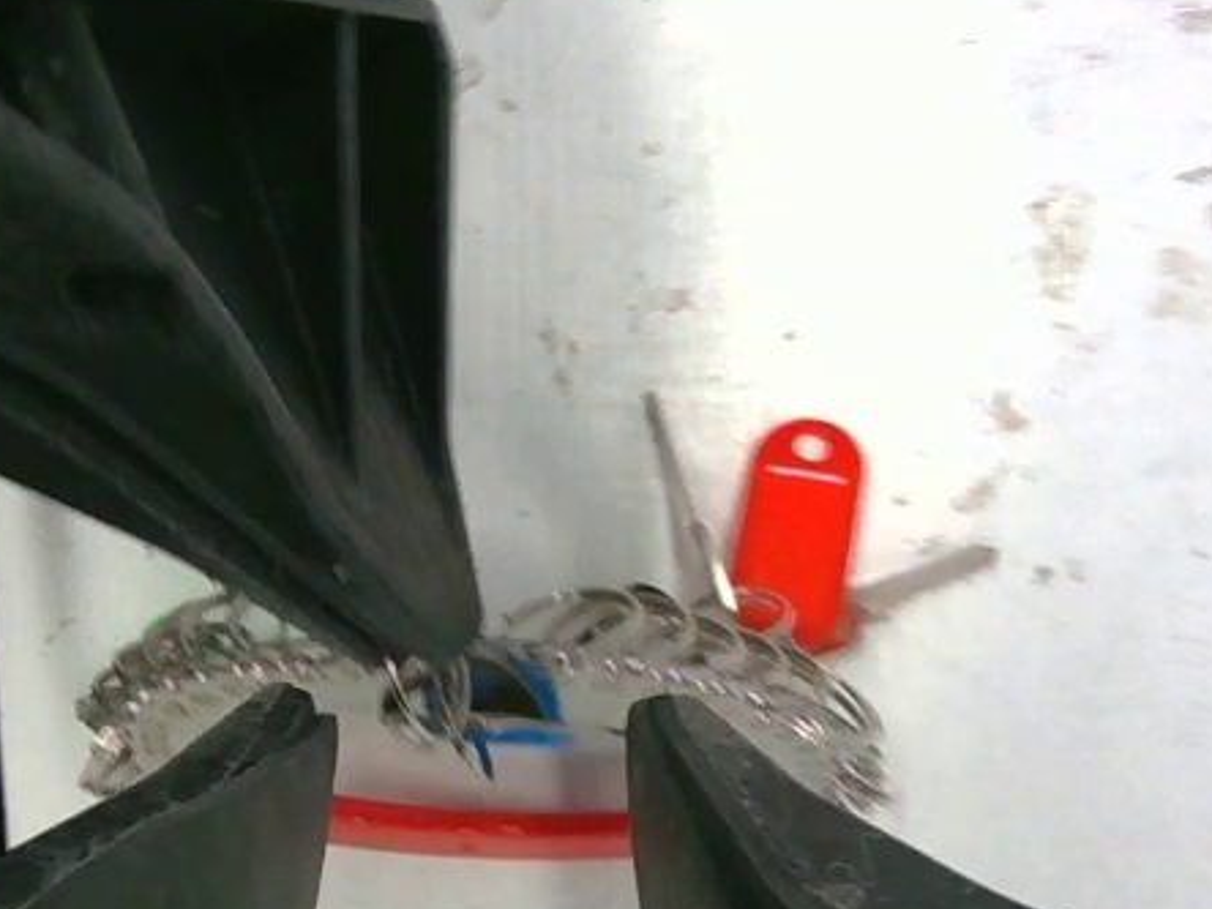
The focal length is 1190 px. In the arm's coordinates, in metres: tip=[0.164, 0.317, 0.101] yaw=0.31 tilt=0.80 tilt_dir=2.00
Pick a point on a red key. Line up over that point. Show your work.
Red key: pixel (801, 506)
Spot straight below the gripper: (543, 619)
Error right in the picture ≈ 0.052 m
Error up in the picture ≈ 0.023 m
Picture right, in the arm's axes = (cos(yaw), sin(yaw)) = (cos(0.31), sin(0.31)) = (0.952, 0.305)
Picture up, in the arm's axes = (-sin(yaw), cos(yaw)) = (-0.305, 0.952)
Move = error right × picture right + error up × picture up = 0.052 × (0.952, 0.305) + 0.023 × (-0.305, 0.952) = (0.042, 0.038) m
New position = tip + move = (0.164, 0.317) + (0.042, 0.038) = (0.206, 0.355) m
Distance to move = √(0.042² + 0.038²) = 0.057 m
Already lined up (within 0.02 m)? 0.057 ≥ 0.02, so no
